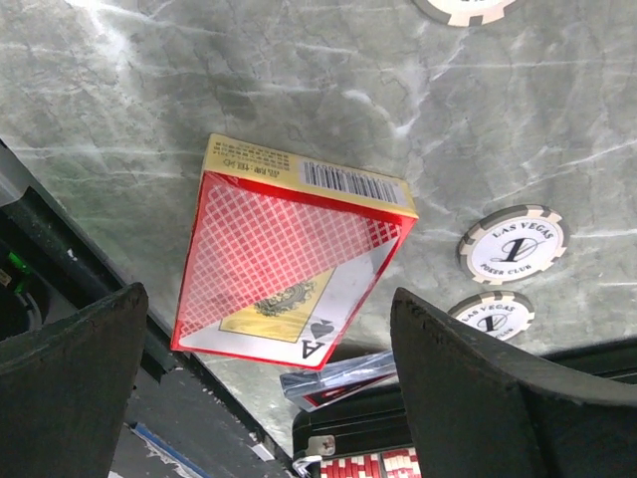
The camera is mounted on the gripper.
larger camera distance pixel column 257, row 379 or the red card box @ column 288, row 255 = pixel column 257, row 379
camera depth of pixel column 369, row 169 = 14 cm
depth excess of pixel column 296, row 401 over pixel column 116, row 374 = 12 cm
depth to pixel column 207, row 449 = 29 cm
